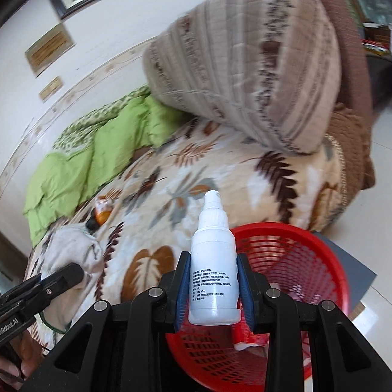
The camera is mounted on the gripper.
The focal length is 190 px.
**Question:** Before I do anything, I need to know how wide the white spray bottle @ (213, 265) is. Give it in mm. A rough figure will do. Use a full sentence.
**Answer:** To fit around the white spray bottle @ (213, 265), the fingers should spread 28 millimetres.

**Question:** Depth estimate for the white spray bottle @ (213, 265), please. Give it in mm. A rough figure will do. Use a full sentence.
**Answer:** Looking through the camera, the white spray bottle @ (213, 265) is about 102 millimetres away.

**Question:** quick check: the grey mat @ (354, 271) or the orange wrapper @ (102, 211) closer to cam? Use a full sentence.
**Answer:** Of the orange wrapper @ (102, 211) and the grey mat @ (354, 271), the one nearer the lens is the grey mat.

